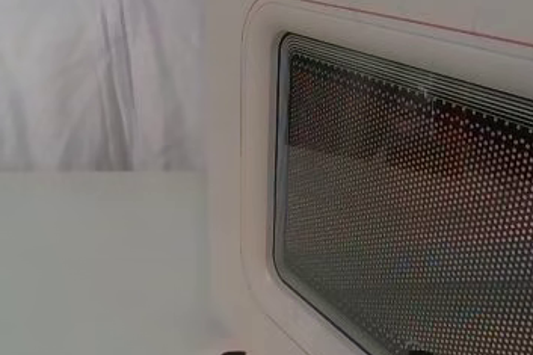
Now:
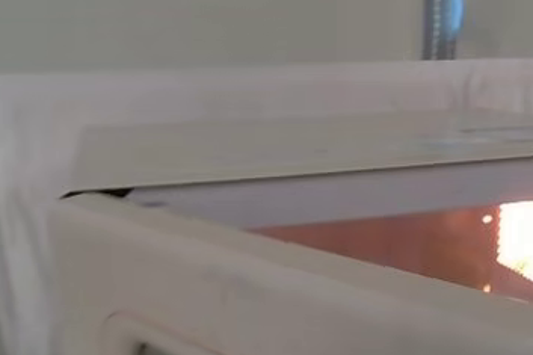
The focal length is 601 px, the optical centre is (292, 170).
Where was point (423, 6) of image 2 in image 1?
out of view
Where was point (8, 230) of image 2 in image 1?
[131, 20]
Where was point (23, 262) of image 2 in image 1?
[143, 53]
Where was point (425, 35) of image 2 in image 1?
out of view
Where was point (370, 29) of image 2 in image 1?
out of view
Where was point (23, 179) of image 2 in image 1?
out of view
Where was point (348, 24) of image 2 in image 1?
out of view
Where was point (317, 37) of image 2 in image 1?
out of view
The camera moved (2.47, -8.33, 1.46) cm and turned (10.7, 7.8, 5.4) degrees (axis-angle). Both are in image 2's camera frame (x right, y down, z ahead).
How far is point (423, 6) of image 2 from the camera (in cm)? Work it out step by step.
Match in image 1: out of view, so can't triangulate
Depth: about 94.4 cm
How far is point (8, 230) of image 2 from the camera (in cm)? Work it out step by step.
Match in image 1: (131, 20)
Lens distortion: small
With the camera's turn undone = (131, 20) rotated by (-10.7, -7.8, -5.4) degrees = (36, 151)
Parallax in y = 151 - 230 = -79 px
Pixels from centre = 151 - 170 = -19 px
Depth = (focal length * move down - pixels from centre * move ahead) / parallax = (601 * (-8.33) - (-19) * 1.46) / (-79) = (-5006.33 - (-27.74)) / (-79) = -4978.59 / (-79) = 63.0 cm
